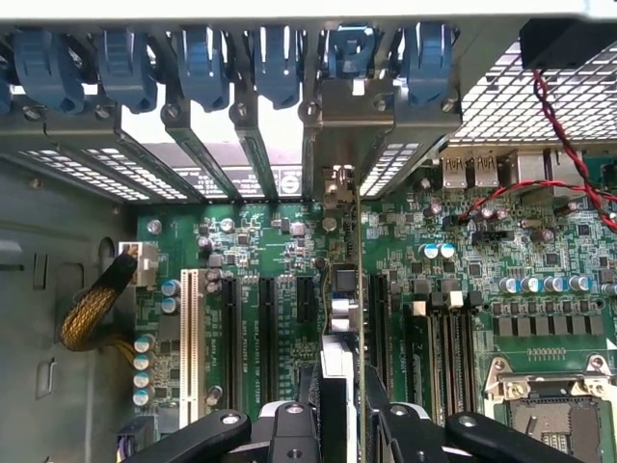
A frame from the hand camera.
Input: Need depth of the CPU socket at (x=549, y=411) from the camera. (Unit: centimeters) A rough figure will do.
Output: ~21 centimeters
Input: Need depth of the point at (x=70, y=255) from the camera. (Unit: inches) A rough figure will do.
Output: ~7 inches
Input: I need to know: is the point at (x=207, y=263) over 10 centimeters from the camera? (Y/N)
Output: Y
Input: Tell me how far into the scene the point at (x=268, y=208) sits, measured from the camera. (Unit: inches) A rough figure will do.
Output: ~9 inches
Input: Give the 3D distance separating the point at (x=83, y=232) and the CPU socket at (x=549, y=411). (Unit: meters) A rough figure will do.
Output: ~0.26 meters
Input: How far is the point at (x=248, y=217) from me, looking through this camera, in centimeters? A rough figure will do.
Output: ~22 centimeters
